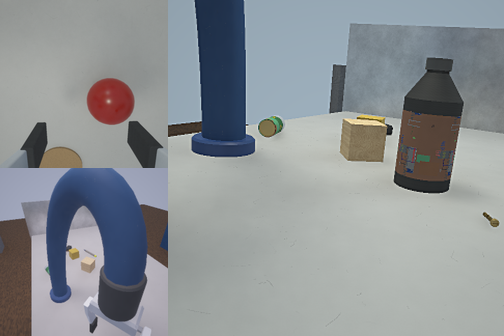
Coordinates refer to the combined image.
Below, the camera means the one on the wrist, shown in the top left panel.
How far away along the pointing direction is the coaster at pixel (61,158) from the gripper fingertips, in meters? Roughly 0.09 m
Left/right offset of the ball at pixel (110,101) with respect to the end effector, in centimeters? Right by 3 cm
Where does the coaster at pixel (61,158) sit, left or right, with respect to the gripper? Left
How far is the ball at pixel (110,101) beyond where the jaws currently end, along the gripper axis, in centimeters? Roughly 2 cm
